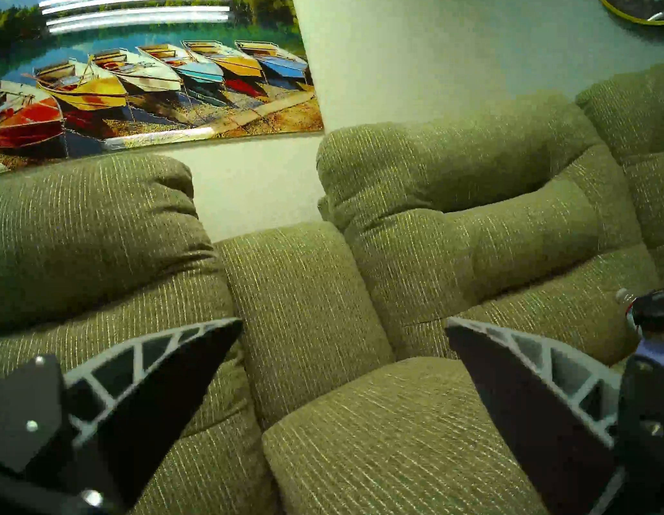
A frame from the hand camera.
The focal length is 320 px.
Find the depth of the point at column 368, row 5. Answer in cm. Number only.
116.0
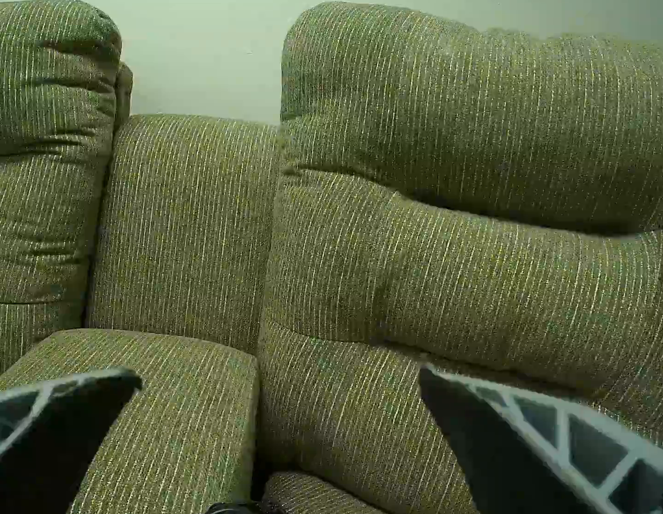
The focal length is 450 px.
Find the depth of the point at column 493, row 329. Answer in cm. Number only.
54.9
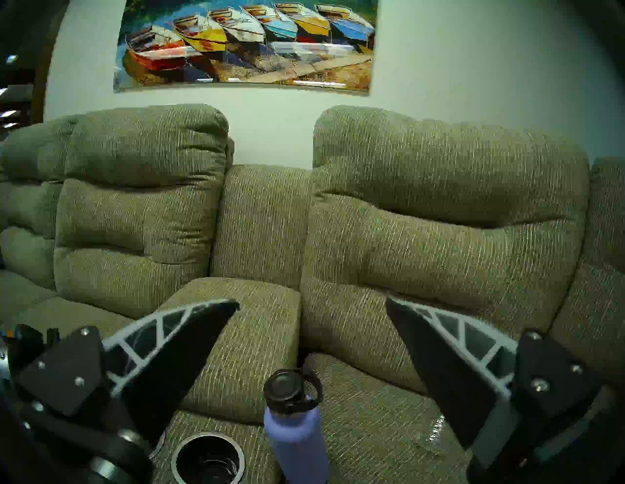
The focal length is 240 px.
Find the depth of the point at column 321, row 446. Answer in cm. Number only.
27.6
